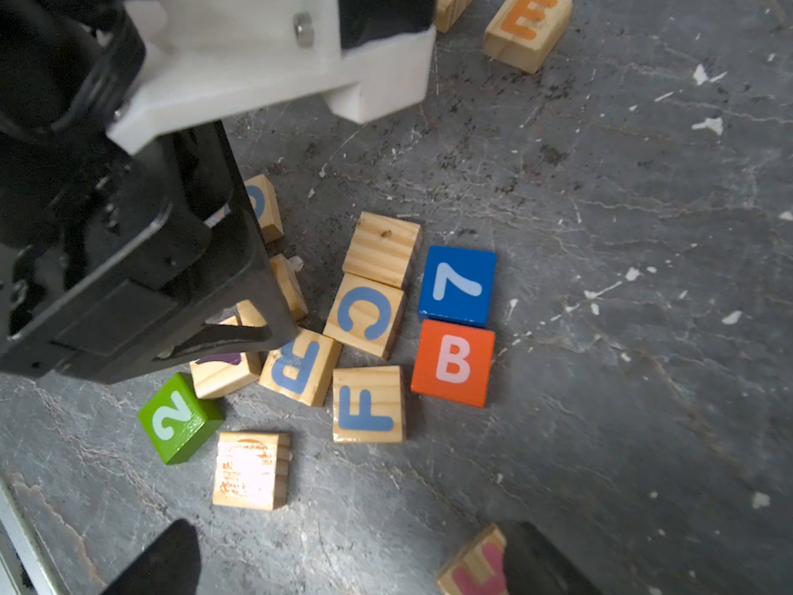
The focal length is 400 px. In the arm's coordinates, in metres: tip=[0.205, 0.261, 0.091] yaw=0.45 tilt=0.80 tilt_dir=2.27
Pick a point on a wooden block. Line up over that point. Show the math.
Wooden block: pixel (526, 29)
Going straight down, the gripper lands at: (406, 497)
Gap right in the image ~ 0.068 m
Gap up in the image ~ 0.199 m
Image right, in the arm's axes = (cos(yaw), sin(yaw)) = (cos(0.45), sin(0.45)) = (0.900, 0.435)
Image up, in the arm's axes = (-sin(yaw), cos(yaw)) = (-0.435, 0.900)
Move = gap right * image right + gap up * image up = 0.068 * (0.900, 0.435) + 0.199 * (-0.435, 0.900) = (-0.025, 0.209) m
New position = tip + move = (0.205, 0.261) + (-0.025, 0.209) = (0.180, 0.470) m
Distance to move = sqrt((-0.025)**2 + 0.209**2) = 0.210 m
Lined up before the move (within 0.02 m)? 0.210 >= 0.02, so no
